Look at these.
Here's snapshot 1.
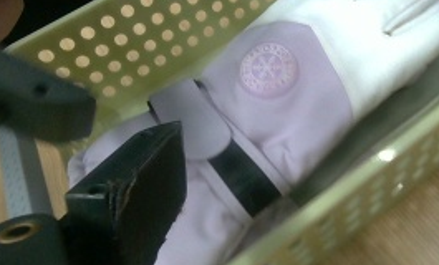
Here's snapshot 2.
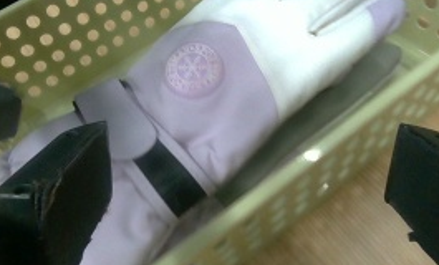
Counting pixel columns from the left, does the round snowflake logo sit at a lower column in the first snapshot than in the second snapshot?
No
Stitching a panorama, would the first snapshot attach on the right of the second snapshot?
No
